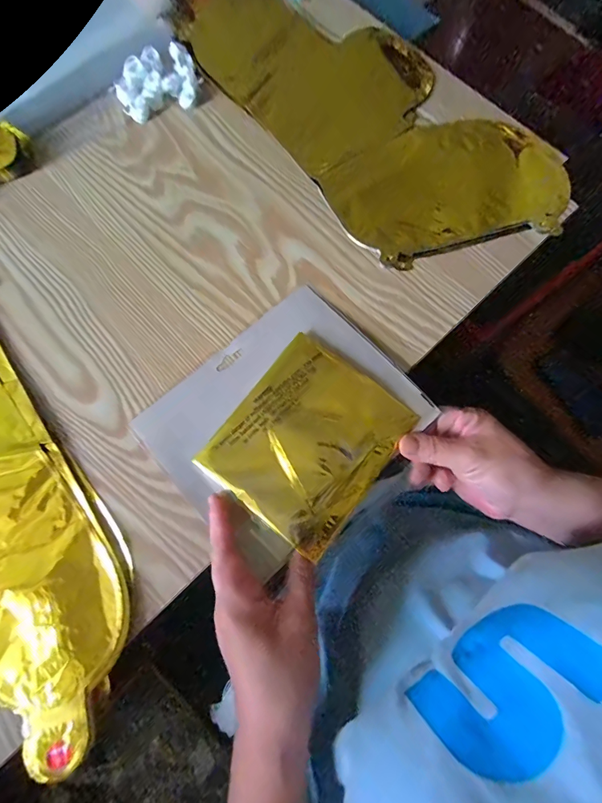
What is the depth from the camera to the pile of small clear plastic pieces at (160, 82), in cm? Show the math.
Edges: (115, 94), (196, 67)
Actual size across the view ~ 9.0 cm
Size in the image = sqrt((196 - 115)**2 + (94 - 67)**2) = 85 px
Focal length ~ 390 px
Depth = focal length * actual size / size in the image = 390 * 9.0 / 85 = 41.3 cm
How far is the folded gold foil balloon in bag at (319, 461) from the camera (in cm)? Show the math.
Edges: (369, 376), (252, 514)
Actual size across the view ~ 14.0 cm
Size in the image = sqrt((369 - 252)**2 + (514 - 376)**2) = 181 px
Depth = focal length * actual size / size in the image = 390 * 14.0 / 181 = 30.2 cm
